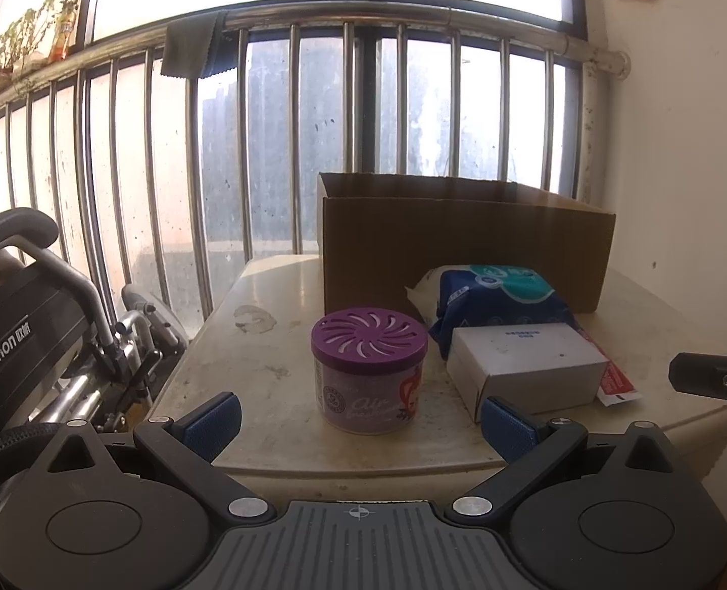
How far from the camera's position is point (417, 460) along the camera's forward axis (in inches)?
7.30

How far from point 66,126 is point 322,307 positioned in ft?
3.153

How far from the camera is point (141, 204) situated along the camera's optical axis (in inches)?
31.94

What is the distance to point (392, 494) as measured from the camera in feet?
0.552

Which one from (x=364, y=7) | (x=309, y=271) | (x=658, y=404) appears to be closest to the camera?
(x=658, y=404)

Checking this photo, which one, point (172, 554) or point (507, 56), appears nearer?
point (172, 554)

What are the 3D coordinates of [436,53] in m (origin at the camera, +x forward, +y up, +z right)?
(0.725, 0.544, 0.163)

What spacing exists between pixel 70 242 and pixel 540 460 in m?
1.165

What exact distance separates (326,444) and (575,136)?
93.8 cm

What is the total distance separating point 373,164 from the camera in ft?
2.751

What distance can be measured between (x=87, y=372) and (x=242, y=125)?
581mm

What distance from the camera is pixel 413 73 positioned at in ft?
2.460

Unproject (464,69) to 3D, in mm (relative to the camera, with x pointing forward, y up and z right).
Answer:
(734, 510, 225)

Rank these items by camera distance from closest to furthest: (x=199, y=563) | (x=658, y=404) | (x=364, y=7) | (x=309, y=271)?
(x=199, y=563)
(x=658, y=404)
(x=309, y=271)
(x=364, y=7)

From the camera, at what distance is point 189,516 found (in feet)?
0.176

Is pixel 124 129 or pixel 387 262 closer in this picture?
pixel 387 262

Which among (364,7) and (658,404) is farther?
(364,7)

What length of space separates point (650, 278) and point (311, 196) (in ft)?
2.678

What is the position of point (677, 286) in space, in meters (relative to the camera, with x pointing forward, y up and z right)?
(0.617, 0.027, 0.676)

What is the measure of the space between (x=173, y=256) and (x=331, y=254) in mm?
727

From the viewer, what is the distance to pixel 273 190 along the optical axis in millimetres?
833

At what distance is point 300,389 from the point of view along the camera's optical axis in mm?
242

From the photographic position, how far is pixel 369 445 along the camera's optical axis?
0.196 meters
